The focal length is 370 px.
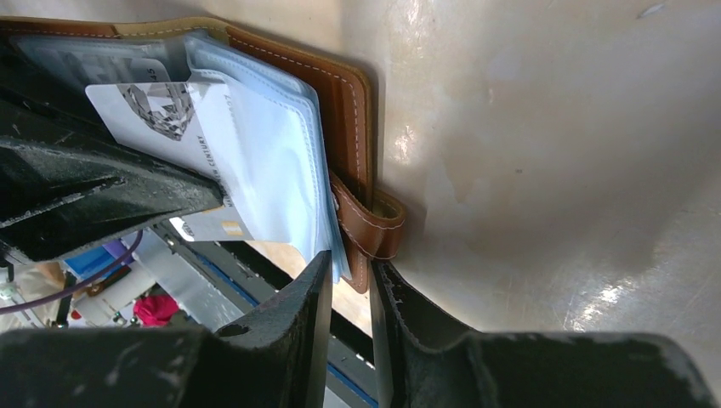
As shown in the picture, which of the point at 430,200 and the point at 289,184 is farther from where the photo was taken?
the point at 289,184

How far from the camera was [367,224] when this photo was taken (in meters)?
0.118

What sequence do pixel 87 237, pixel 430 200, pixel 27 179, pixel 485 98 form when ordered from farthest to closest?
pixel 87 237 > pixel 27 179 > pixel 430 200 > pixel 485 98

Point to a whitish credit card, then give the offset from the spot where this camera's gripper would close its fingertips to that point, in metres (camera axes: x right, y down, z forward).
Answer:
[145, 114], offset (-0.073, -0.053, -0.019)

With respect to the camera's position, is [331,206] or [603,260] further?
[331,206]

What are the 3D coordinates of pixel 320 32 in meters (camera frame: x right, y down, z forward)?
(-0.011, -0.046, 0.098)

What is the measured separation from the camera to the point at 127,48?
0.125 m

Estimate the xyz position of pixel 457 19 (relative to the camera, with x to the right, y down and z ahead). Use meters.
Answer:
(0.019, -0.038, 0.073)

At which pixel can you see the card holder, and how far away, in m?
(340, 93), 0.102 m

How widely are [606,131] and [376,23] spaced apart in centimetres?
5.4

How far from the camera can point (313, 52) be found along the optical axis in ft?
0.341

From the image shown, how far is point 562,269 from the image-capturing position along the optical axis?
0.306 ft

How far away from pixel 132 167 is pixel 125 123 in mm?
16

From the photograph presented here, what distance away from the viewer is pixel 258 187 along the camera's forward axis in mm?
152

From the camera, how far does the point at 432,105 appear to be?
0.089m

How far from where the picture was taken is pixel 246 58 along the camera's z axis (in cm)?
10.7

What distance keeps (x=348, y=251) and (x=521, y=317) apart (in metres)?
0.064

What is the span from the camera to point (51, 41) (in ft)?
0.415

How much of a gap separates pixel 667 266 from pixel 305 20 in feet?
0.338
